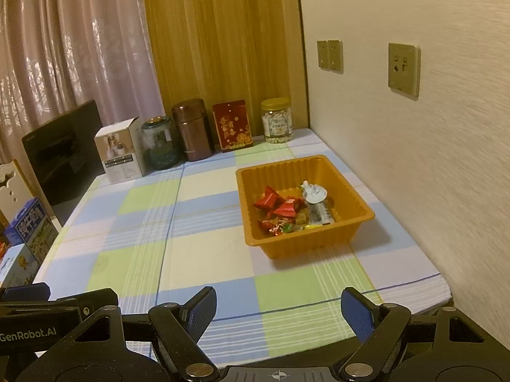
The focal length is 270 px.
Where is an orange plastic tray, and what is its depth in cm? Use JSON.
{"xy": [284, 176], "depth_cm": 62.6}
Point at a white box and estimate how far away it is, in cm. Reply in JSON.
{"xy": [119, 142], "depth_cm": 72.2}
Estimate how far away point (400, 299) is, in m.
0.367
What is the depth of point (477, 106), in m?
0.241
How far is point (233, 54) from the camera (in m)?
0.757
